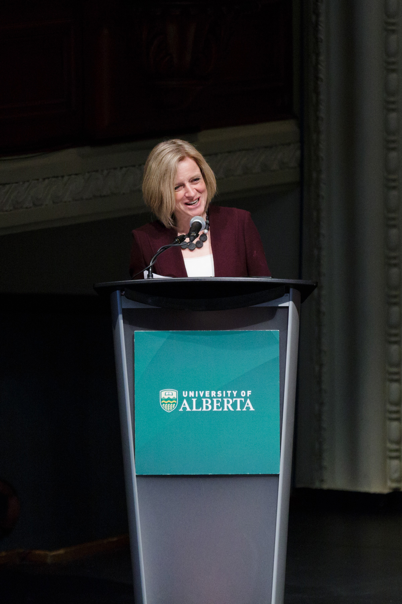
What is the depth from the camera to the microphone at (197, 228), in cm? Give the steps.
Opposite edges: (196, 215), (192, 241)
Actual span across the view ≈ 8.2 cm
Apparent span = √((196 − 192)² + (241 − 215)²) = 26 px
Focal length ≈ 3730 px
Depth = focal length × actual span ÷ apparent span = 3730 × 8.2 ÷ 26 = 1176.4 cm
